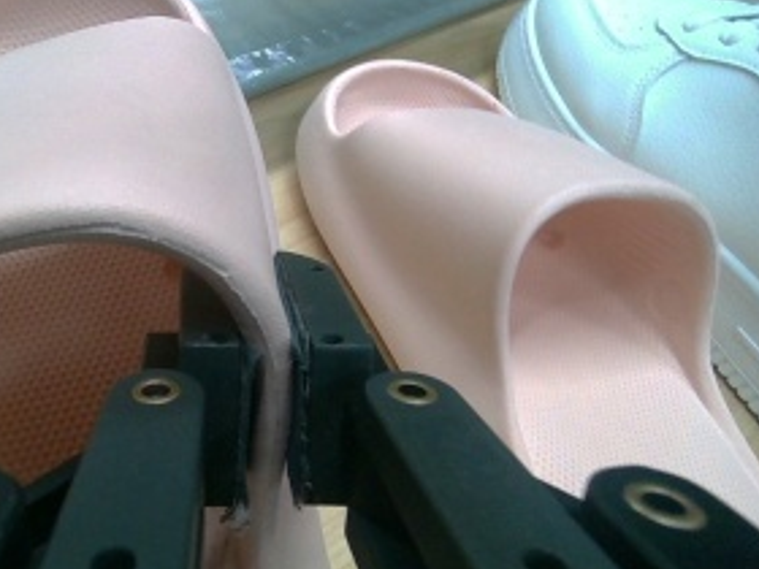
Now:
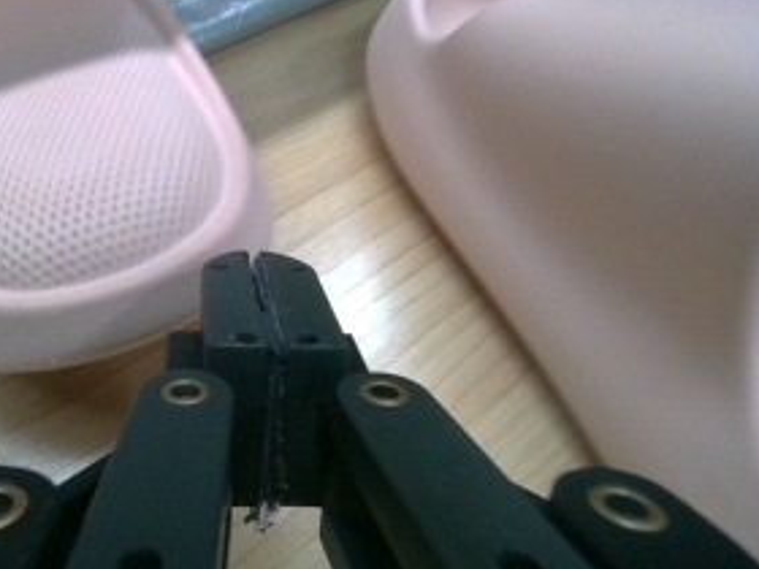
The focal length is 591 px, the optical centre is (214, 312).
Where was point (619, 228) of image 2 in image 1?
[435, 278]
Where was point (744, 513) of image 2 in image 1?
hidden
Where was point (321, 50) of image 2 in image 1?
[267, 126]
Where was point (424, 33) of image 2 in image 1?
[332, 130]
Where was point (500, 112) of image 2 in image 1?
[374, 193]
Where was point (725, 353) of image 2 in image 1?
[489, 360]
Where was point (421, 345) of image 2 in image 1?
hidden
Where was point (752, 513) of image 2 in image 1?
hidden
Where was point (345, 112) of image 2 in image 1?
[281, 177]
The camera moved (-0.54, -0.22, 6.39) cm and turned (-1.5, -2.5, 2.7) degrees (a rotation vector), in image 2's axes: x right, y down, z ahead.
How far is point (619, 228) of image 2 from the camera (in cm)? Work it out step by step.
Same point in image 1: (435, 278)
Lens distortion: small
Corrected for the turn = (435, 278) rotated by (1.5, 2.5, -2.7) degrees = (463, 251)
Disparity in x = 463 - 619 = -156 px
Pixels from centre = 463 - 214 = 249 px
Depth = (focal length · move right - pixels from centre · move ahead) / disparity = (591 · (-0.54) - 249 · 6.39) / (-156) = (-319.14 - 1591.11) / (-156) = -1910.25 / (-156) = 12.2 cm
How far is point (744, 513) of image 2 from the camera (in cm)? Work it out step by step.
Same point in image 1: hidden, so can't triangulate
Depth by eye ≈ 11.2 cm
